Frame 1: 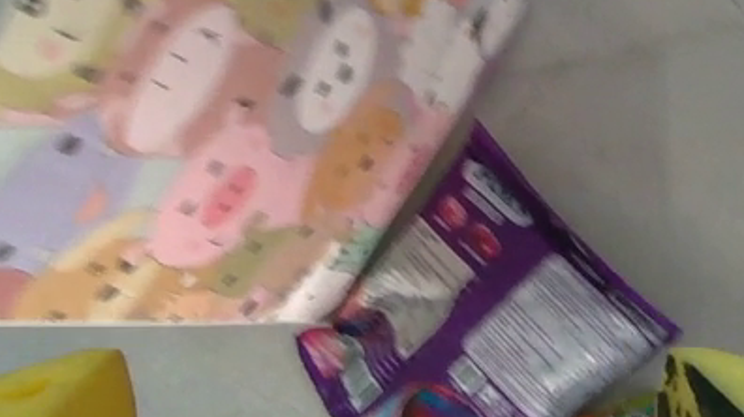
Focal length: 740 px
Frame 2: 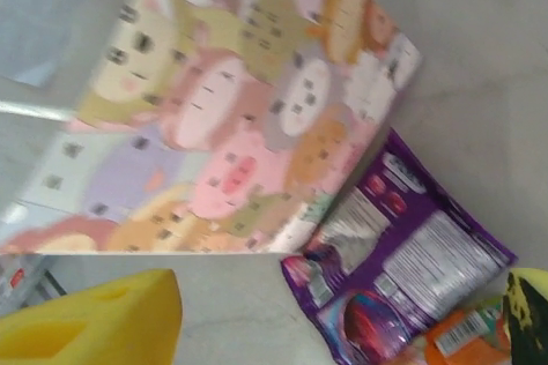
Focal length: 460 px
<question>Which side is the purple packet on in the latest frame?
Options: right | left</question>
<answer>right</answer>
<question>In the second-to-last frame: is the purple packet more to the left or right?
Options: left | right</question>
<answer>right</answer>
